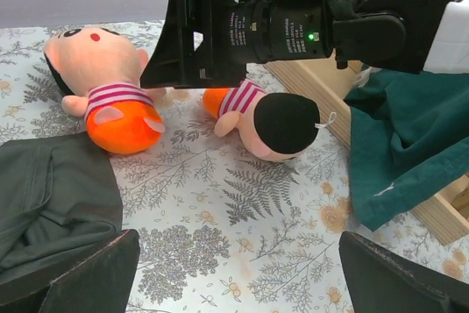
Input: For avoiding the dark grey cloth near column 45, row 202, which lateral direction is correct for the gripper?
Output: Right.
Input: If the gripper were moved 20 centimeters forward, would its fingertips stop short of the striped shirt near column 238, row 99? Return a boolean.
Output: True
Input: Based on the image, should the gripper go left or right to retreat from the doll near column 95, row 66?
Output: Right.
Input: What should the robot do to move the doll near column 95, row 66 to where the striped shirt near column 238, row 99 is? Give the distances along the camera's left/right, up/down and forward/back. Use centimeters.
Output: 16.0 centimeters to the right; 1.5 centimeters down; 8.4 centimeters forward.
